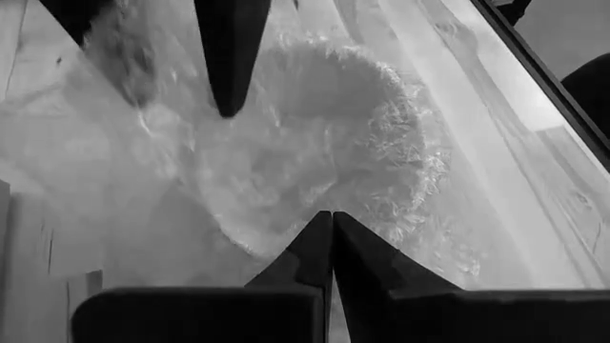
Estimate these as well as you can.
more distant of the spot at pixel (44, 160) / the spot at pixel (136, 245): spot at pixel (44, 160)
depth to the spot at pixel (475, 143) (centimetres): 23.9
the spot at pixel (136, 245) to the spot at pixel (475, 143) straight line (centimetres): 25.5
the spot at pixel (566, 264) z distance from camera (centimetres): 19.8
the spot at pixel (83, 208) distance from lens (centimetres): 21.5
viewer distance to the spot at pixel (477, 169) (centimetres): 22.9
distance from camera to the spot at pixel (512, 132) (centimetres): 24.4
